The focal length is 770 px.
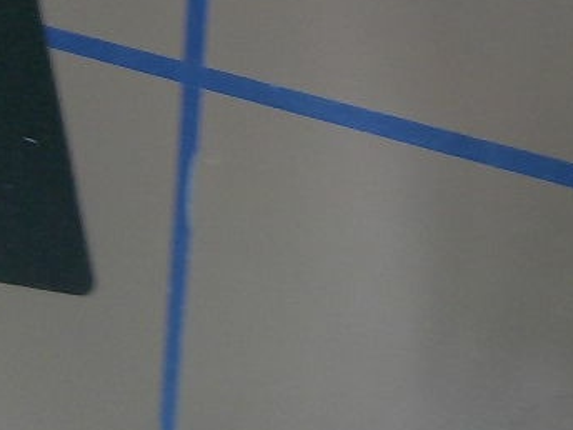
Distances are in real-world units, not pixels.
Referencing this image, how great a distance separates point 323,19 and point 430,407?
183 millimetres

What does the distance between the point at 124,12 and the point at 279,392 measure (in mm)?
194

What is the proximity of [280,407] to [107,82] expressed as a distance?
178 millimetres

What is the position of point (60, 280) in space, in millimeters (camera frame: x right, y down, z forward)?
(-116, 34, 419)

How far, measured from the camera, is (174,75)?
0.333 m

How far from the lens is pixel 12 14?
0.355 metres

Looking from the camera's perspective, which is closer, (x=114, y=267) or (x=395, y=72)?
(x=395, y=72)

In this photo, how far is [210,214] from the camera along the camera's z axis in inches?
14.11

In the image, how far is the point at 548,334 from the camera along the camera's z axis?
0.311 m

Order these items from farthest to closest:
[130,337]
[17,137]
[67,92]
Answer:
[130,337], [17,137], [67,92]

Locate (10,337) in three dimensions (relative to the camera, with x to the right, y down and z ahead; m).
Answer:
(-0.152, 0.068, 0.455)

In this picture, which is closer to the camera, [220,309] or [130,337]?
[220,309]

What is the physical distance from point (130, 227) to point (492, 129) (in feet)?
0.608

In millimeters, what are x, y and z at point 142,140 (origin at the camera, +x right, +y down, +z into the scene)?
(-64, -34, 356)

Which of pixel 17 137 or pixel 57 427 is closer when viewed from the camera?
pixel 17 137

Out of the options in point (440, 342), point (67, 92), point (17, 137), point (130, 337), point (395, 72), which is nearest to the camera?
point (395, 72)

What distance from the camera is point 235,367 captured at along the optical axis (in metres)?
0.394

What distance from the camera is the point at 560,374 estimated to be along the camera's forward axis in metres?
0.317

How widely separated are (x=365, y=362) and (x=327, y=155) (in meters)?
0.103

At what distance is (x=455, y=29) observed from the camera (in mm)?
272

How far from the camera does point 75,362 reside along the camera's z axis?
0.442 metres

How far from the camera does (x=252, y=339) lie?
0.381 m
